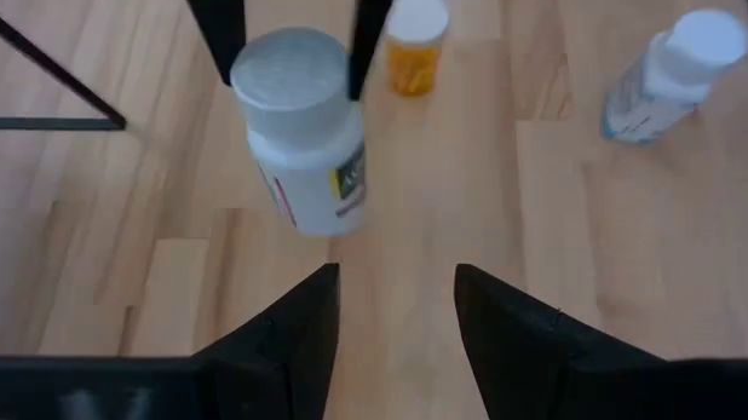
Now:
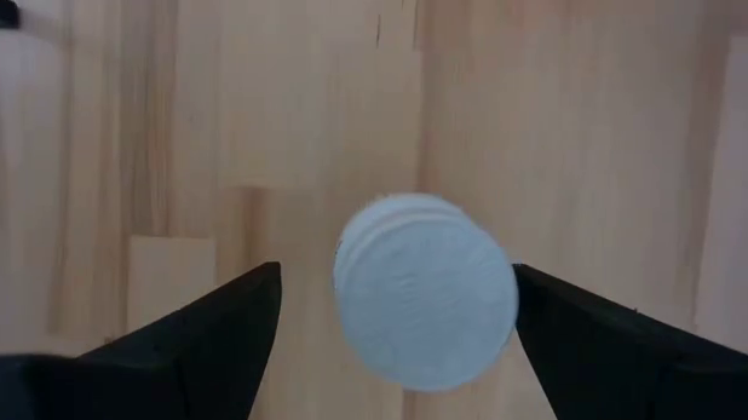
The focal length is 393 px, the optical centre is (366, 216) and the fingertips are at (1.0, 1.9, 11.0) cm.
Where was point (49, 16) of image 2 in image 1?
[141, 124]
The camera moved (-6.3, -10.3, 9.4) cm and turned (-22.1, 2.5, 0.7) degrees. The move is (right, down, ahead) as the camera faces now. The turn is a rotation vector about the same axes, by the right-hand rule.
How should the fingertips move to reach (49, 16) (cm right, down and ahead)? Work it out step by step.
Match in image 1: (141, 124)
Lens distortion: small
With the camera's turn undone = (141, 124) rotated by (22.1, -2.5, -0.7) degrees = (68, -64)
Disparity in y = -64 − 16 = -80 px
Pixels from centre = -64 − 216 = -280 px
Depth = (focal length × move down − pixels from centre × move ahead) / disparity = (393 × (-10.3) − (-280) × 9.4) / (-80) = (-4047.9 − (-2632)) / (-80) = -1415.9 / (-80) = 17.7 cm
Right of the camera ≈ -14.5 cm
Down from the camera ≈ -9.1 cm
Offset = (right, down, depth) − fingertips = (-14.5, -9.1, 17.7) − (1.0, 1.9, 11.0) = (-15.5, -11.0, 6.7) cm
Would closing now pinch that exact spot? no
